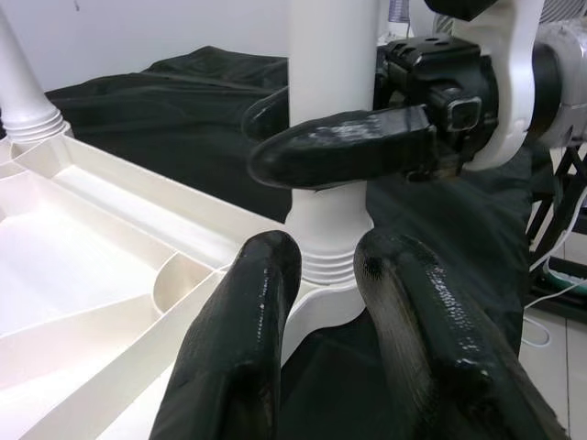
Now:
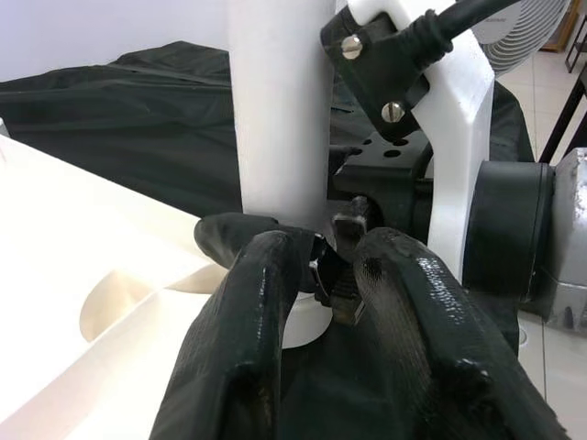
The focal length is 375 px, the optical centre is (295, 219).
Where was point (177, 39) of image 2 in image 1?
[204, 45]
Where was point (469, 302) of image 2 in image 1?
on the gripper
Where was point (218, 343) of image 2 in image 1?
on the gripper
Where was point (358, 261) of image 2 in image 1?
on the gripper
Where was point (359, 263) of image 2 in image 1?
on the gripper
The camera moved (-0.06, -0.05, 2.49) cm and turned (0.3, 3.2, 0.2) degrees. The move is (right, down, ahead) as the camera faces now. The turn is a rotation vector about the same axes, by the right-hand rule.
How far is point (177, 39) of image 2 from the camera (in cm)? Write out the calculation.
Same point in image 1: (204, 45)
Lens distortion: small
With the camera's turn undone = (204, 45) rotated by (-0.3, -3.2, -0.2) degrees = (181, 45)
Disparity in y = 45 - 39 = 6 px, too small to triangulate
Depth ≈ 62.1 cm
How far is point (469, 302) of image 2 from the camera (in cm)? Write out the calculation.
Same point in image 1: it moves with the camera, so can't triangulate
Depth ≈ 6.6 cm
